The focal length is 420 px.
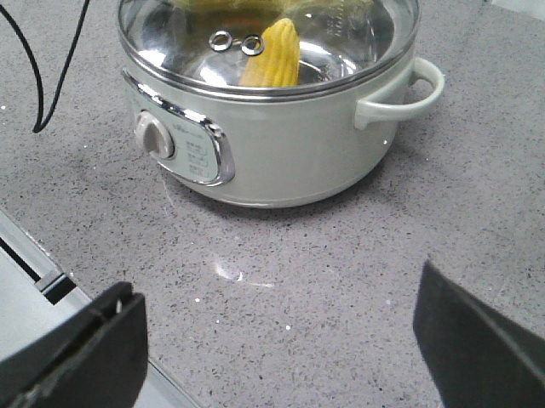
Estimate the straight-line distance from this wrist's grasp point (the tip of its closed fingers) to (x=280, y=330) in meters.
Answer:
0.207

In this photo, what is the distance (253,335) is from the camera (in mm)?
309

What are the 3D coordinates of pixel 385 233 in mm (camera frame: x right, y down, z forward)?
(100, 34, 363)

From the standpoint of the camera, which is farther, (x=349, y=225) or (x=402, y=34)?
(x=349, y=225)

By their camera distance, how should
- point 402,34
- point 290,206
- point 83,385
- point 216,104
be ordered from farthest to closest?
point 290,206 > point 402,34 > point 216,104 > point 83,385

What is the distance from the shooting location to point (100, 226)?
14.69 inches

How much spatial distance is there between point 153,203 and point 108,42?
292 millimetres

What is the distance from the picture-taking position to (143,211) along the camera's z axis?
1.257 feet

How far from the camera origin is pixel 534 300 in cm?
32.2

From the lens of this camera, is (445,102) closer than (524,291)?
No

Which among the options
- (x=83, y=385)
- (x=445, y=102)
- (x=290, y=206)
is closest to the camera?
(x=83, y=385)

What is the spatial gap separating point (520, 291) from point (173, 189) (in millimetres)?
306

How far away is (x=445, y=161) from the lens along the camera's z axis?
16.35 inches

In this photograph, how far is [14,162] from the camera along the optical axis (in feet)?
1.395

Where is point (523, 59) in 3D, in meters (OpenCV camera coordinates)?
(0.312, -0.166, 0.521)

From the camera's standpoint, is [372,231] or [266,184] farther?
[372,231]

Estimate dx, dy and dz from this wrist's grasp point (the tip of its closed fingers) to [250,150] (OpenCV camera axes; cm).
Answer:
(-1.7, -6.4, 18.3)

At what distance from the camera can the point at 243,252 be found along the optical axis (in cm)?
35.3

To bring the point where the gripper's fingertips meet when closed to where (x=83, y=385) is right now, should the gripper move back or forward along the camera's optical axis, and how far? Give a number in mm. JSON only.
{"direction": "back", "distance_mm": 33}

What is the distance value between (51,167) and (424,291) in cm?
40.7

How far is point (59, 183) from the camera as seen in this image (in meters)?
0.407

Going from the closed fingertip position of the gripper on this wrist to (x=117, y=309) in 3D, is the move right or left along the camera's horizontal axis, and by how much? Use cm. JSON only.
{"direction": "left", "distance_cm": 3.9}

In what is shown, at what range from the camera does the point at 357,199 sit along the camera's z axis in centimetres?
38.7

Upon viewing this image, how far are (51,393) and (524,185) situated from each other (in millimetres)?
425

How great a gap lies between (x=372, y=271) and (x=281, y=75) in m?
0.182

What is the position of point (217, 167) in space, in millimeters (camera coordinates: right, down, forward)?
(-38, -20, 309)

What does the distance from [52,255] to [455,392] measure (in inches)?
13.53
